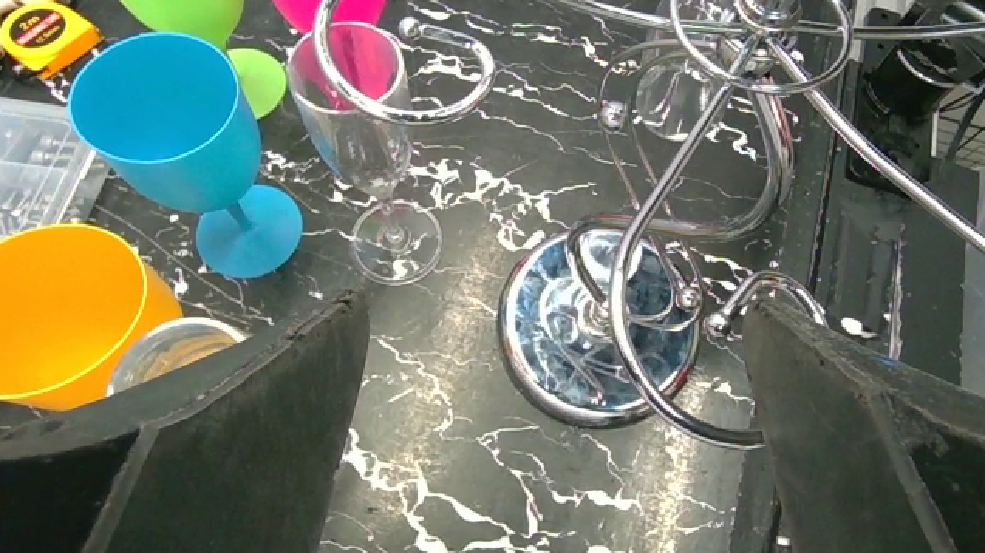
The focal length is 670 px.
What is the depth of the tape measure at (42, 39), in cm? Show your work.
True size ≈ 5.8 cm
Endpoints: (20, 62), (72, 10)
Apparent size = √((72 - 20)² + (62 - 10)²) = 74 px
Distance from the camera = focal length · true size / apparent size = 670 · 5.8 / 74 = 52.5 cm
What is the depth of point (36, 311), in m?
0.33
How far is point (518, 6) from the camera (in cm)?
61.0
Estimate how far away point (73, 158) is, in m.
0.46
